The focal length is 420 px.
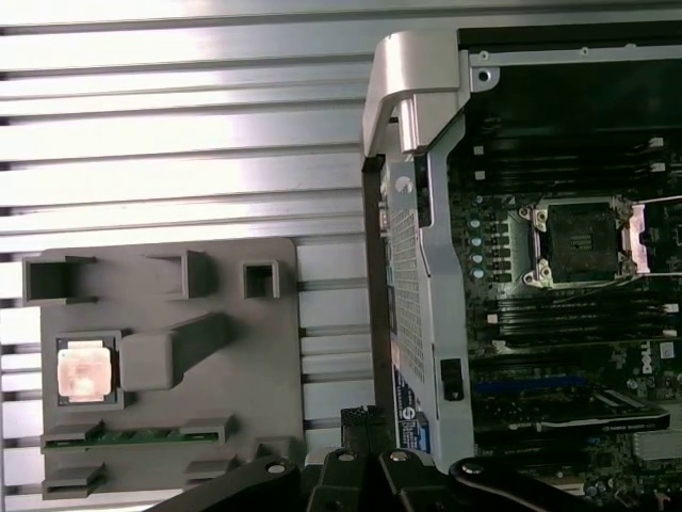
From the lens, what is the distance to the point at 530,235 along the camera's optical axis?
0.351 meters

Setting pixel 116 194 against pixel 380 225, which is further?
pixel 116 194

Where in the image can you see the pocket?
(85,371)

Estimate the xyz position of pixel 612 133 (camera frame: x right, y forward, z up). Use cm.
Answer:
(23.0, 35.2, 10.6)

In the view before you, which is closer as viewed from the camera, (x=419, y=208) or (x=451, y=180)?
(x=419, y=208)

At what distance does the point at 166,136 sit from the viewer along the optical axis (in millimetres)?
370

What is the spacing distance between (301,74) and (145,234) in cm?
19.6

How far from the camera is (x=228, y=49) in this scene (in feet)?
1.225

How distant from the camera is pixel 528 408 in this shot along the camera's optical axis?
0.980ft

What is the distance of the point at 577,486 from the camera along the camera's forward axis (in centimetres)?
33.6

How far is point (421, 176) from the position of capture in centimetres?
21.8

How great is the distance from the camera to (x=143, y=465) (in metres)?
0.354

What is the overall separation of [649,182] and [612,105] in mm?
106

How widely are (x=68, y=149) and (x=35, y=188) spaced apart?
0.145ft

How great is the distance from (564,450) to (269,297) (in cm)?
27.7

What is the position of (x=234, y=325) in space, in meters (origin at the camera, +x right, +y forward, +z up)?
(-0.089, 0.361, -0.056)

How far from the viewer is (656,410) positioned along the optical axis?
0.934 ft

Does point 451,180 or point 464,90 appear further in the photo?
point 451,180
